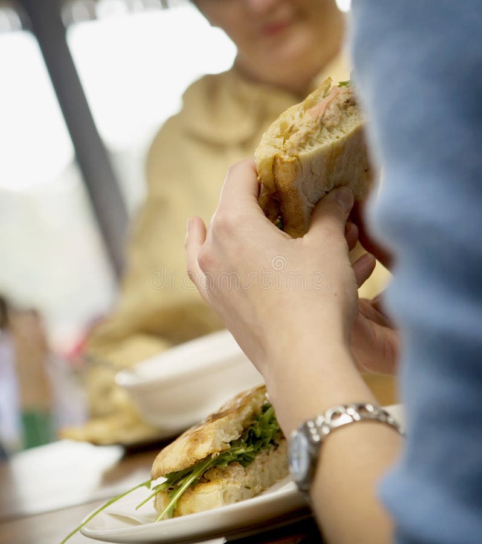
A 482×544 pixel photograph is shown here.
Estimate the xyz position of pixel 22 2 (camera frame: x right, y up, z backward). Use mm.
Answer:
(-1095, 1349, -3621)

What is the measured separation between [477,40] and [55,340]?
385 centimetres

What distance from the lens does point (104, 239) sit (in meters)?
3.91

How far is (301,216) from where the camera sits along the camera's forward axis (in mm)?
617

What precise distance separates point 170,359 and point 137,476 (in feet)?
0.98

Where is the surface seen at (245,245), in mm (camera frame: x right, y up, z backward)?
(3, 19, -514)

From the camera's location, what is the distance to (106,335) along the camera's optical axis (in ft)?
6.84

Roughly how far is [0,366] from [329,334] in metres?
3.34

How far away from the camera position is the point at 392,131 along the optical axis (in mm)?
332

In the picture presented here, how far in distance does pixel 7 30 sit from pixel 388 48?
3.74 m

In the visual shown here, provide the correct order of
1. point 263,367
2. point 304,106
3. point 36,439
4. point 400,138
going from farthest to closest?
point 36,439
point 304,106
point 263,367
point 400,138

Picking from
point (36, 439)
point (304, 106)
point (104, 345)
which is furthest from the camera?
point (36, 439)

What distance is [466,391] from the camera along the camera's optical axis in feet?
1.05

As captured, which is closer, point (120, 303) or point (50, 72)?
point (120, 303)

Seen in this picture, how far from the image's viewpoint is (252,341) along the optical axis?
1.67 ft

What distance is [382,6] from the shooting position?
0.33 metres

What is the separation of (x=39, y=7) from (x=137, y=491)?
133 inches

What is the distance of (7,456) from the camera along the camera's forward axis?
2.75 meters

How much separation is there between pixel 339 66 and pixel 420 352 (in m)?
1.82

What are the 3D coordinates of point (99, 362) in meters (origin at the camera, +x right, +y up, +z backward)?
(-0.27, -0.17, -1.38)

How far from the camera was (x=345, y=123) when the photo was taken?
2.18ft

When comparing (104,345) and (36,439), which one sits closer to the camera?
(104,345)

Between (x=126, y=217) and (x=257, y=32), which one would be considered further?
(x=126, y=217)
